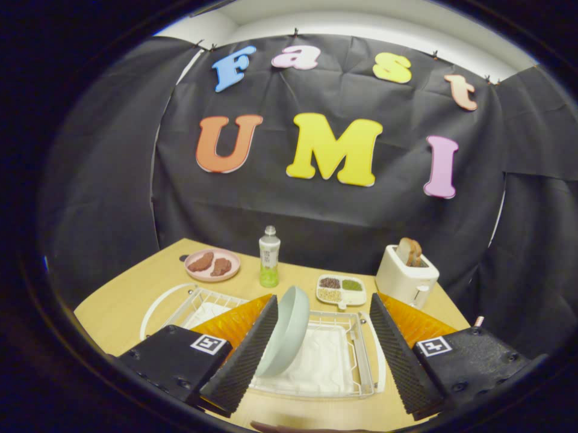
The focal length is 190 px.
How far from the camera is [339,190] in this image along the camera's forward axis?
2.455ft

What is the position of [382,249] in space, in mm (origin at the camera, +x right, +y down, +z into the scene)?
(401, 165, 762)

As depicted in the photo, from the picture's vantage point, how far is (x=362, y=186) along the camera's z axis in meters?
0.729

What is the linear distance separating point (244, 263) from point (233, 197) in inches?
12.63

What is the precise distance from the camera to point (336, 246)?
0.796 m

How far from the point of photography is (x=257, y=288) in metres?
0.583

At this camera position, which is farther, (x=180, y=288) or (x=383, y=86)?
(x=383, y=86)

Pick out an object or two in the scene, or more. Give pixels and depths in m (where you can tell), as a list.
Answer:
- bottle (269, 257): 0.573 m
- wooden table (131, 300)
- dish rack (360, 361): 0.265 m
- plate (286, 329)
- divided dish (341, 290): 0.572 m

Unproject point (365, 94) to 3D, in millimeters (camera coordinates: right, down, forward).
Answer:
(294, -619, 633)

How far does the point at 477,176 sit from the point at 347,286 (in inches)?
34.18

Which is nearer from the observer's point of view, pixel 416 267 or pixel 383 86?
pixel 416 267

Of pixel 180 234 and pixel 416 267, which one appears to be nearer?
pixel 416 267

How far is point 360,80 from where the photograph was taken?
0.615 m

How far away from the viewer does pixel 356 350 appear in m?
0.308

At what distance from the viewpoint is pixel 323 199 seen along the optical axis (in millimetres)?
767

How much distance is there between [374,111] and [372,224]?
56.8 cm

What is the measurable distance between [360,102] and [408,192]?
49.9 cm

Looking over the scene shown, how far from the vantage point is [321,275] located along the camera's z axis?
707 mm
